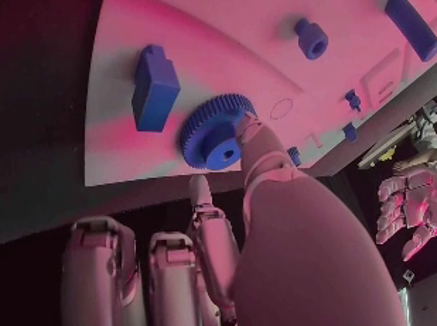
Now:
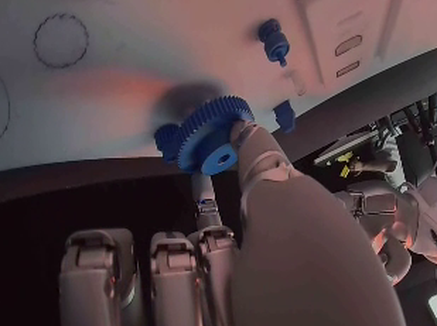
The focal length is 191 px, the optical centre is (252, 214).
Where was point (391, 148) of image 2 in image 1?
[430, 136]
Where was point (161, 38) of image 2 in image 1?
[310, 104]
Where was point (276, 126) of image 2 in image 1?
[341, 139]
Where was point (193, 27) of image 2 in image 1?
[322, 98]
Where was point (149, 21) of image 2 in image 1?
[310, 98]
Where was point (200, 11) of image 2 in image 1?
[327, 92]
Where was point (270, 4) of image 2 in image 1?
[352, 82]
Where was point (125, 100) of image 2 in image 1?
[282, 133]
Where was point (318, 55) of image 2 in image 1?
[371, 96]
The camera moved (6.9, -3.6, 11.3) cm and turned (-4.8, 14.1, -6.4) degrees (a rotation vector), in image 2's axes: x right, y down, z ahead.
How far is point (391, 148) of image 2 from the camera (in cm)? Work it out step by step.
Match in image 1: (430, 136)
Lens distortion: too large to triangulate
Estimated depth: about 122.0 cm
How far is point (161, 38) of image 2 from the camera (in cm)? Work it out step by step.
Match in image 1: (310, 104)
Lens distortion: too large to triangulate
Estimated depth: about 7.0 cm
